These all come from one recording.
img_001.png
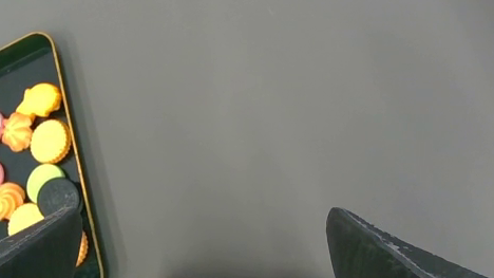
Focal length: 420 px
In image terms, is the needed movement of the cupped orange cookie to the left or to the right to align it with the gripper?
Right

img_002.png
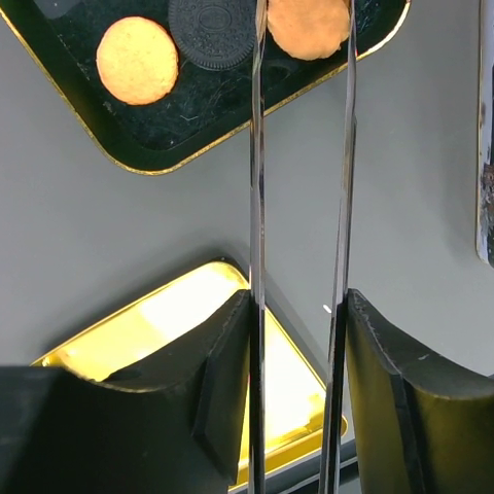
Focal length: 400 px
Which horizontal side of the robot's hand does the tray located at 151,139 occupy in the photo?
Left

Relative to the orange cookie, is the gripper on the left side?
No

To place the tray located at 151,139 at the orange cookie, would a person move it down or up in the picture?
Up

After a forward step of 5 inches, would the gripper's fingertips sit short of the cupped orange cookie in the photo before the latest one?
Yes

